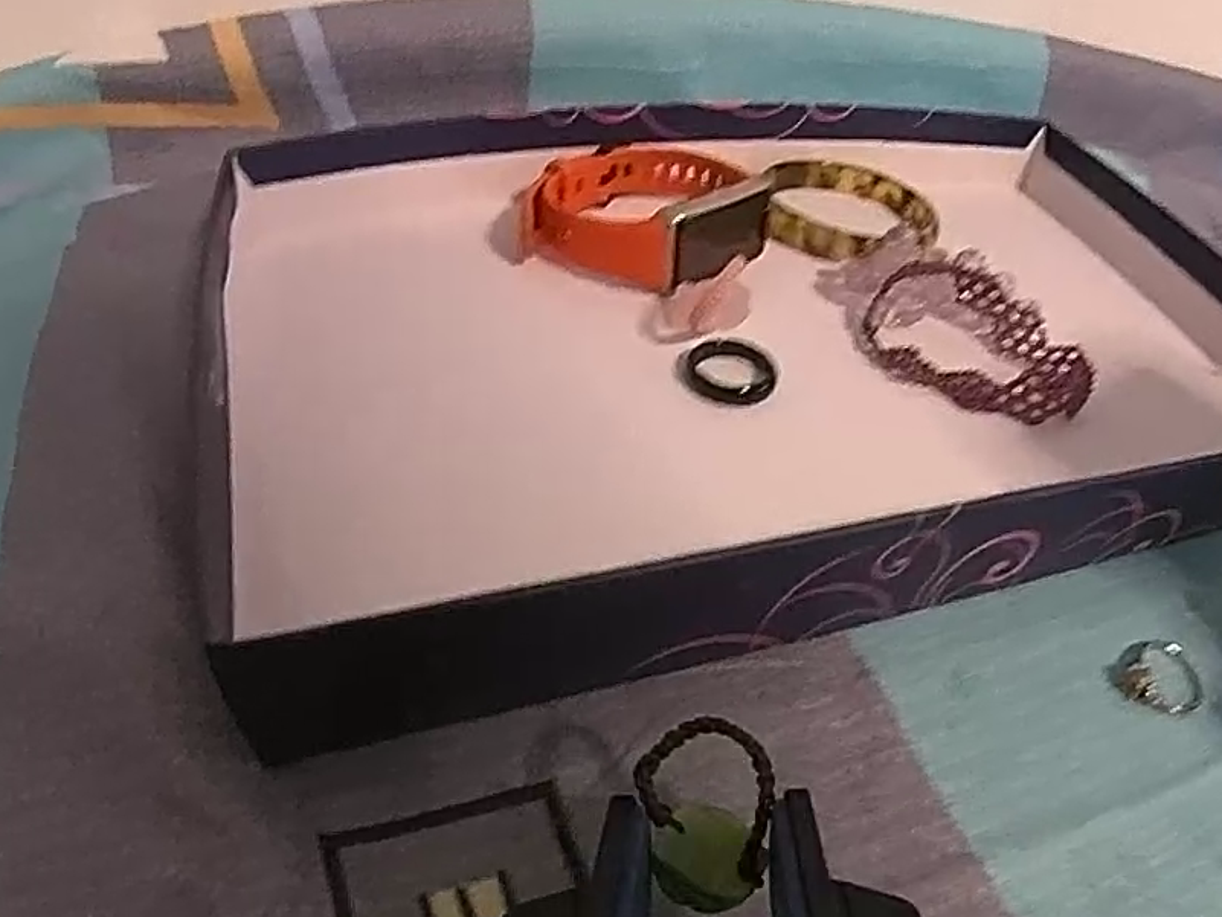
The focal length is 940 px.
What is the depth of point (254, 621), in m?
0.16
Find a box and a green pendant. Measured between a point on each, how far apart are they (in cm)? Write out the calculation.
Box: at (469, 499), depth ≈ 18.5 cm
Green pendant: at (697, 856), depth ≈ 12.6 cm
Gap across the image ≈ 7.2 cm
Depth gap = 18.5 - 12.6 = 5.9 cm
Total distance = √(gap across the image² + depth gap²) = √(7.2² + 5.9²) = 9.3 cm
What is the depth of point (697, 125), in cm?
27.8
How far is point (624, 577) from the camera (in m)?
0.14
